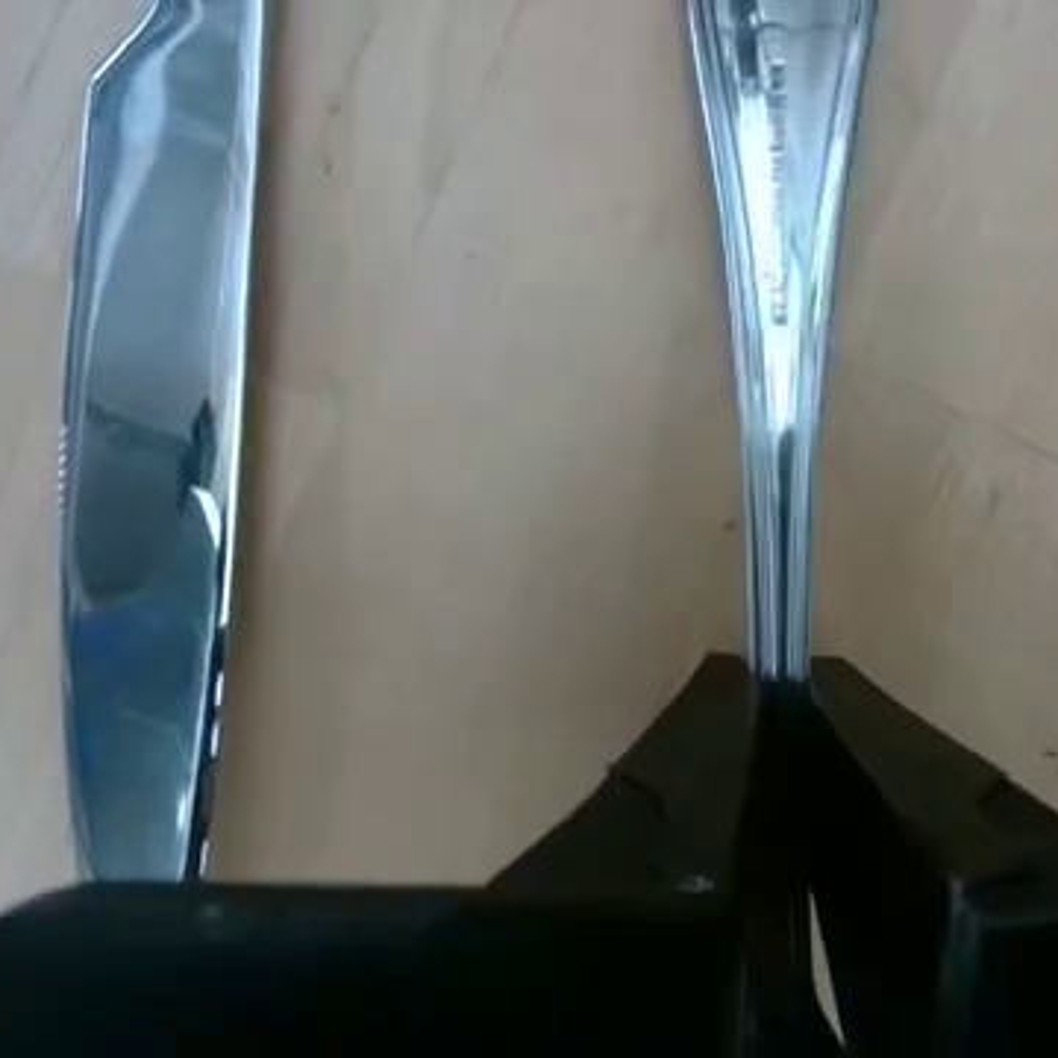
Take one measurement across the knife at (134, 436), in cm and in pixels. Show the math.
Real size ≈ 1.9 cm
Endpoints: (65, 433), (241, 443)
Size in the image = sqrt((241 - 65)^2 + (443 - 433)^2) = 176 px
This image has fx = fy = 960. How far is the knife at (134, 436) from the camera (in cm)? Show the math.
Distance from the camera = focal length * real size / size in the image = 960 * 1.9 / 176 = 10.4 cm
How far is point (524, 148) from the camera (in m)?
0.102
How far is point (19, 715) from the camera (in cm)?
10.5
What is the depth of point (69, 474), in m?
0.101
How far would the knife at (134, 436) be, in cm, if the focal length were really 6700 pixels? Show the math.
Distance from the camera = focal length * real size / size in the image = 6700 * 1.9 / 176 = 72.3 cm
